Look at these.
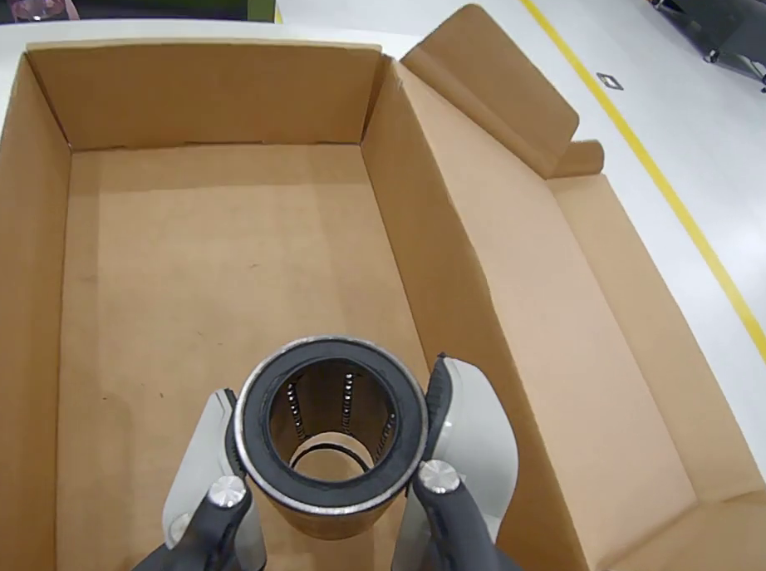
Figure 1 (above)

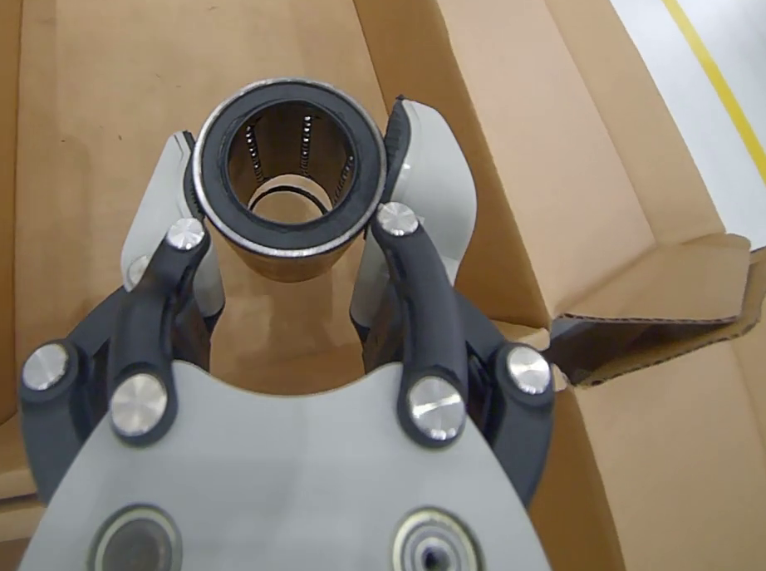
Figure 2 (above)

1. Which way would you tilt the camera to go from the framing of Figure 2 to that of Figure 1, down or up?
up
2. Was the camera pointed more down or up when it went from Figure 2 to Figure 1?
up
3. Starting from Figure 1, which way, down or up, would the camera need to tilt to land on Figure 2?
down
